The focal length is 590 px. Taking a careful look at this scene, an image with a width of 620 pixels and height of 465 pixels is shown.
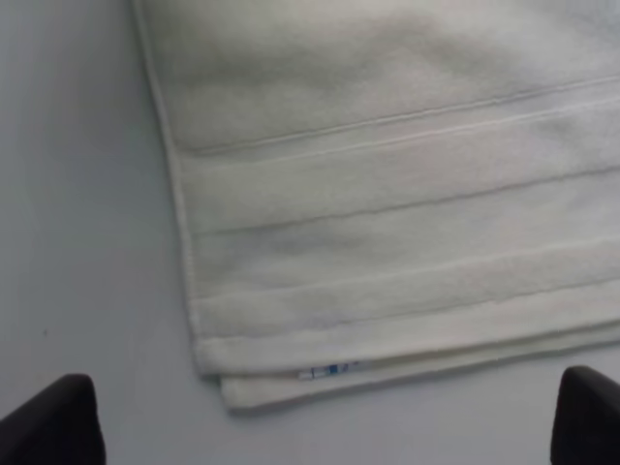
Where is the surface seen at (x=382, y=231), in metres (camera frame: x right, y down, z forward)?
(0.031, -0.002, 0.264)

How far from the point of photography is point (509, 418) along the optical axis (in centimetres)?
26.2

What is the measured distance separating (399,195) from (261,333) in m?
0.087

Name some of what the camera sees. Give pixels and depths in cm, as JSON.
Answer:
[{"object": "small edge tag", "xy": [329, 368], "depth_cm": 26.3}]

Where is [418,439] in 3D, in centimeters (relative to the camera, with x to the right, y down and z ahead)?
(4.7, 9.1, 26.4)

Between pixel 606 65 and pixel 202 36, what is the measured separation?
0.180 meters

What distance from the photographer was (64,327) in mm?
270

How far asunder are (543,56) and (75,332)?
0.243 m

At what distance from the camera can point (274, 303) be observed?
10.38 inches

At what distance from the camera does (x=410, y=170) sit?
26.4 cm

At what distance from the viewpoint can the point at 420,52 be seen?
0.265 m

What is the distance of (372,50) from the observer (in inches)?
10.43

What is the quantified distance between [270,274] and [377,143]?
7.6 centimetres

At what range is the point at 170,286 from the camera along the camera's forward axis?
10.55 inches

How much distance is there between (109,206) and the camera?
0.885 feet
